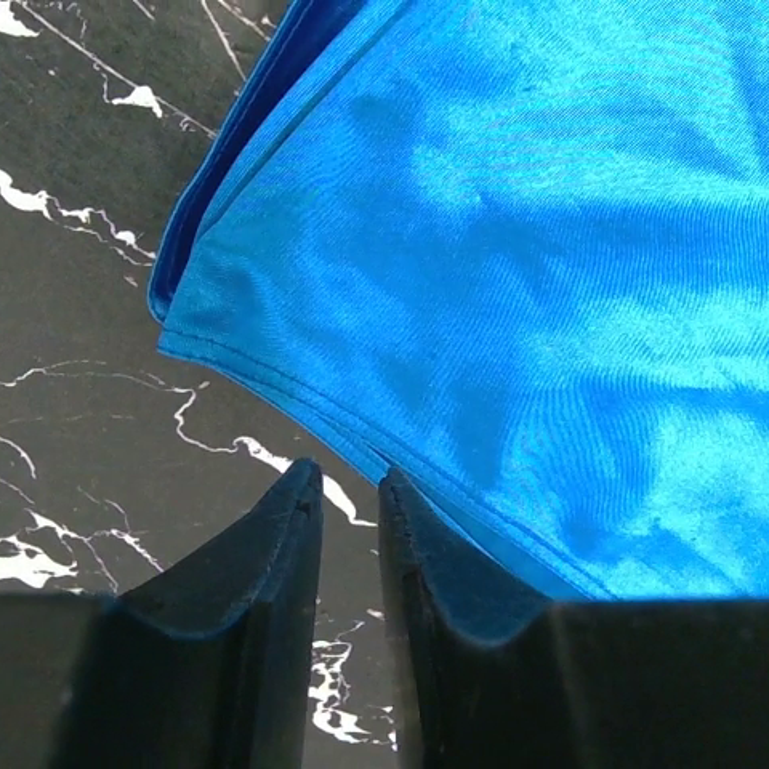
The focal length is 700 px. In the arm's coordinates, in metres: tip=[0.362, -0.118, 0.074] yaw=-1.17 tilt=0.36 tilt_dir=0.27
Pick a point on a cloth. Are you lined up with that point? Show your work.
Cloth: pixel (607, 249)
Going straight down, the gripper lands at: (340, 362)
Error right in the image ~ 0.071 m
Error up in the image ~ 0.031 m
Image right, in the arm's axes = (cos(yaw), sin(yaw)) = (cos(-1.17), sin(-1.17)) = (0.390, -0.921)
Image up, in the arm's axes = (-sin(yaw), cos(yaw)) = (0.921, 0.390)
Move = error right * image right + error up * image up = 0.071 * (0.390, -0.921) + 0.031 * (0.921, 0.390) = (0.056, -0.053) m
Target = tip + move = (0.362, -0.118) + (0.056, -0.053) = (0.418, -0.171) m
Distance to move = sqrt(0.056**2 + (-0.053)**2) = 0.077 m
Lined up (within 0.02 m)? 0.077 >= 0.02, so no
